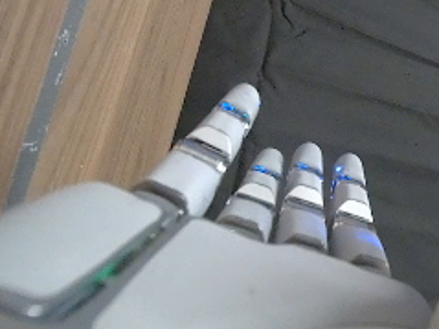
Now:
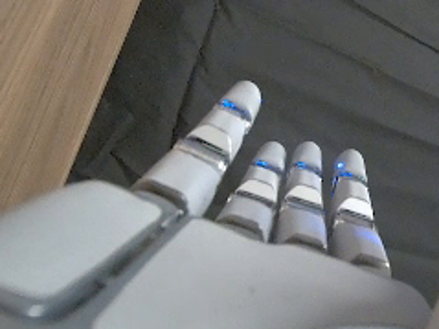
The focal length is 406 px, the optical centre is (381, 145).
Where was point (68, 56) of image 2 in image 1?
[123, 172]
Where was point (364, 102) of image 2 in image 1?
[418, 150]
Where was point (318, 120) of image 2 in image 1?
[373, 177]
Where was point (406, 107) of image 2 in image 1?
out of view
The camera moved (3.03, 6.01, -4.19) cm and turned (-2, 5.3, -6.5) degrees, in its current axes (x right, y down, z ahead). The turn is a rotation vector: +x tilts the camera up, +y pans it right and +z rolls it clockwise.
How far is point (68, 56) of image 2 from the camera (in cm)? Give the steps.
Match in image 1: (123, 172)
Lens distortion: small, but non-square pixels can throw off triangulation
Estimated depth ≈ 38.8 cm
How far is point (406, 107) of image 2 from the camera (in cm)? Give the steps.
Match in image 1: out of view, so can't triangulate
Estimated depth ≈ 77.9 cm
